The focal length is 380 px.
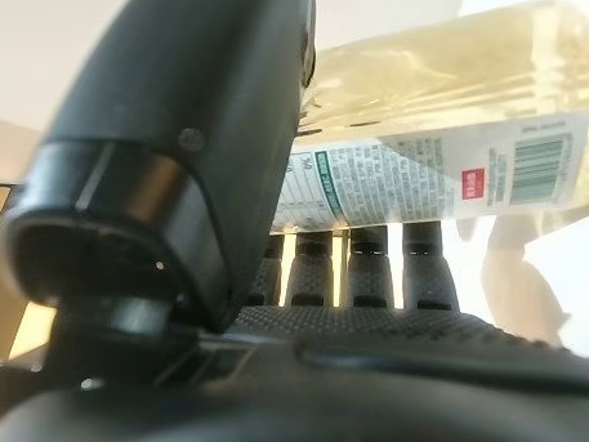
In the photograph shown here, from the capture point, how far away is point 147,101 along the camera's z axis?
55 millimetres

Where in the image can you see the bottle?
[505, 66]

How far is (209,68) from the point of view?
2.29 inches

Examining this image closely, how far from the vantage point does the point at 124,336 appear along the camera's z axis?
55mm

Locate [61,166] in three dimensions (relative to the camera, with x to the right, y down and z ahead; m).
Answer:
(-0.031, -0.007, 0.053)

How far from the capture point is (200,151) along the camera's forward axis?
0.178 ft

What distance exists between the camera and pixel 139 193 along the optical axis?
1.99 inches

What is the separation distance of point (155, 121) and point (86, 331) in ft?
0.100

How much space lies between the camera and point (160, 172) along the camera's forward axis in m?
0.052

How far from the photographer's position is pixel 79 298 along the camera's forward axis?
57 millimetres

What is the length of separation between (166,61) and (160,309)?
0.037 metres

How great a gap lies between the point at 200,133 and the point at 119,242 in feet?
0.060

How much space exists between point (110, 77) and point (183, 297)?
34mm

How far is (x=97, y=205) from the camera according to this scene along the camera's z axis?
0.049 metres

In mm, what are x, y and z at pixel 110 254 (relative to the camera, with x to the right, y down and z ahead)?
(-24, 4, 52)
